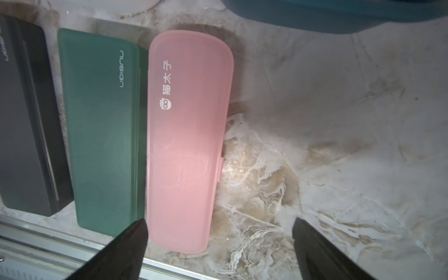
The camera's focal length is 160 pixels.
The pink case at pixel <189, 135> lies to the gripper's left.
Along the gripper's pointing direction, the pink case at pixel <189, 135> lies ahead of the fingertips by 7.0 cm.
